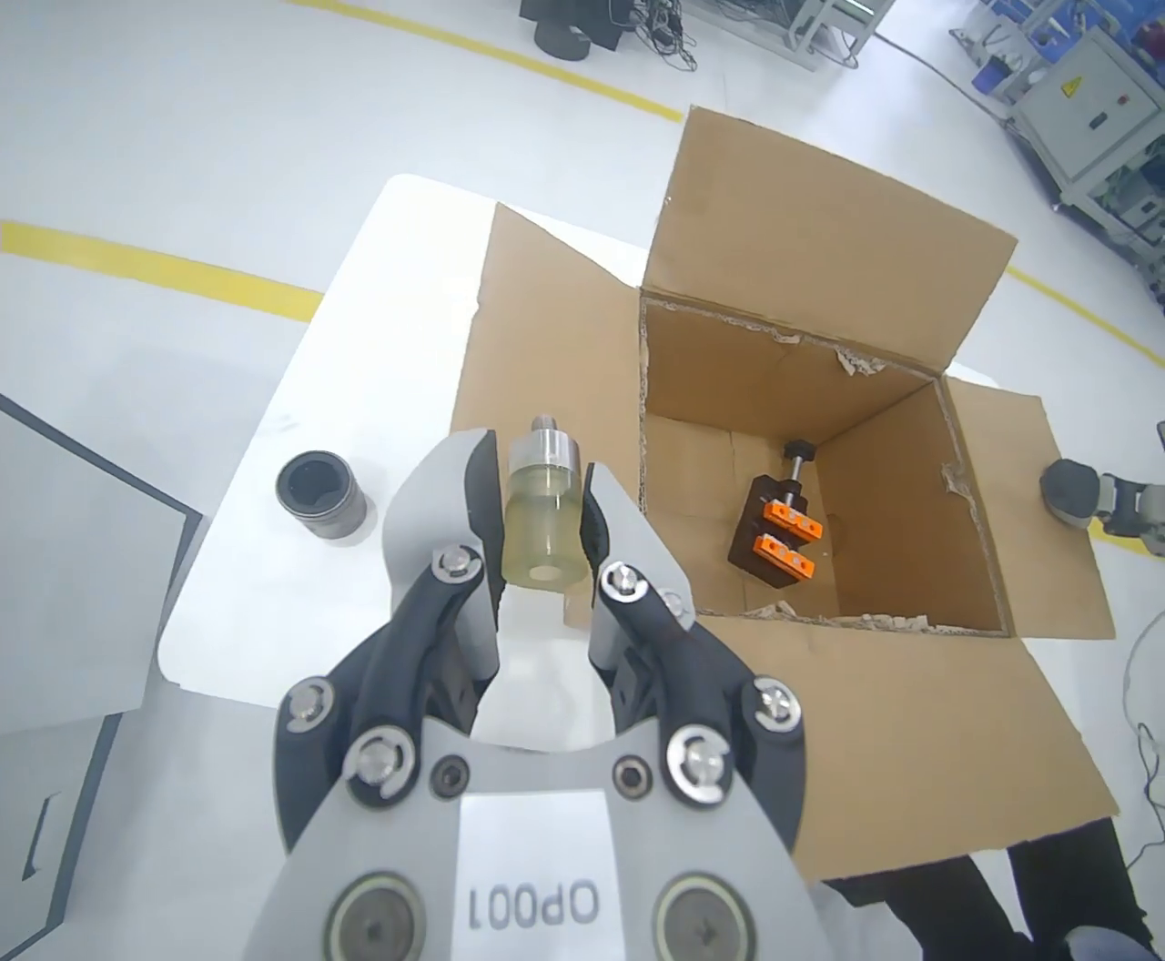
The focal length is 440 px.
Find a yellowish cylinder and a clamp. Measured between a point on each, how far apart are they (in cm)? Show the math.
Yellowish cylinder: at (543, 522), depth ≈ 11.9 cm
Clamp: at (777, 537), depth ≈ 43.0 cm
Gap in the image plane ≈ 23.2 cm
Depth gap = 43.0 - 11.9 = 31.1 cm
Straight-line distance = sqrt(gap in the image plane^2 + depth gap^2) = sqrt(23.2^2 + 31.1^2) = 38.8 cm
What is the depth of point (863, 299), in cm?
34.2
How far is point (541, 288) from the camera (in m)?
0.27
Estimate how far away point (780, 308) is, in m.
0.34
